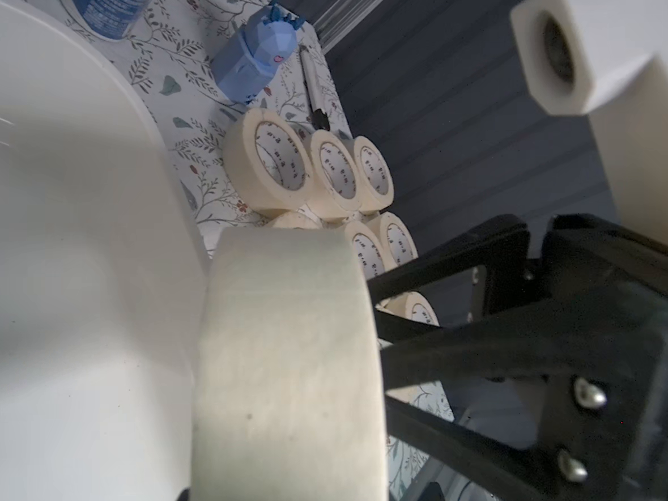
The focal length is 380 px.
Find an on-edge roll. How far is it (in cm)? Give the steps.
Pixel: (362, 152)
Endpoints: (361, 136), (379, 209)
Size in the image = sqrt((379 - 361)^2 + (209 - 136)^2) = 75 px
Real size ≈ 11.9 cm
Depth = focal length * real size / size in the image = 380 * 11.9 / 75 = 60.3 cm
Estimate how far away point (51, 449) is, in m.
0.229
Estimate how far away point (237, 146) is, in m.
0.403
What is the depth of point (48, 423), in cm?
23.1
